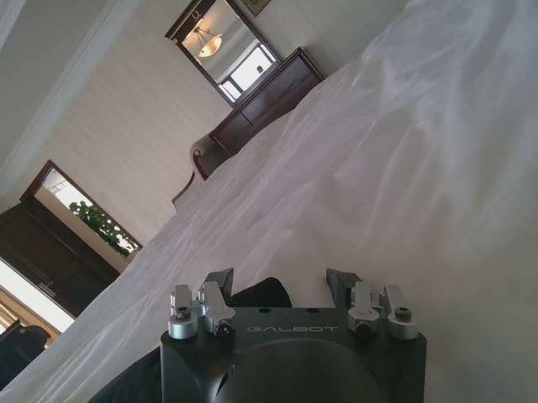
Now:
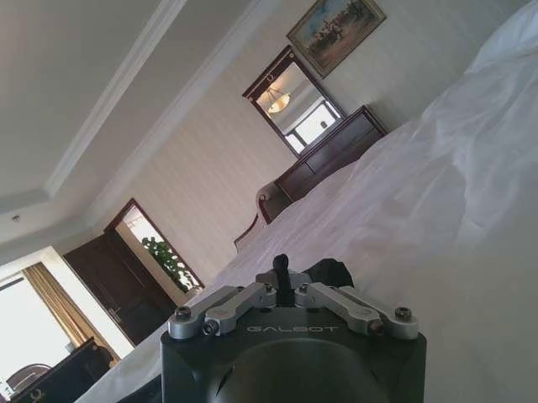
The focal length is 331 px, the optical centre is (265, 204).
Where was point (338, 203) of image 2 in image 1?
[267, 171]
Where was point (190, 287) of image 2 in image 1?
[131, 250]
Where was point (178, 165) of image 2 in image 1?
[99, 120]
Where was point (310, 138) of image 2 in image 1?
[246, 85]
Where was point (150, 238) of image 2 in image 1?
[79, 203]
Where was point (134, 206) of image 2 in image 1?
[53, 170]
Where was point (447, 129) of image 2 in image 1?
[400, 72]
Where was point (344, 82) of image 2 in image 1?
[278, 21]
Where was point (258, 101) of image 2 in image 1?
[184, 43]
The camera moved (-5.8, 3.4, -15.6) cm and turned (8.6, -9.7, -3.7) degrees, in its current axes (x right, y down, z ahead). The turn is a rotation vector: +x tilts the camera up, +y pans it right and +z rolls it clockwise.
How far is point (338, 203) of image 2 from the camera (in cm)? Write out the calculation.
Match in image 1: (267, 171)
Lens distortion: small
Without the rotation = (267, 171) rotated by (-8.6, 9.7, 3.7) degrees = (324, 223)
Disparity in y = 223 − 203 = 20 px
Pixels from centre = 223 − 204 = 19 px
Depth = (focal length × move down − pixels from centre × move ahead) ÷ disparity = (331 × 3.4 − 19 × (-15.6)) ÷ 20 = (1125.4 − (-296.4)) ÷ 20 = 1421.8 ÷ 20 = 71.1 cm
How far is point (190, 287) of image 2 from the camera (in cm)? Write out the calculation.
Match in image 1: (131, 250)
Lens distortion: small
Without the rotation = (131, 250) rotated by (-8.6, 9.7, 3.7) degrees = (186, 291)
Disparity in x = 186 − 190 = -4 px, too small to triangulate
Depth ≈ 582.7 cm
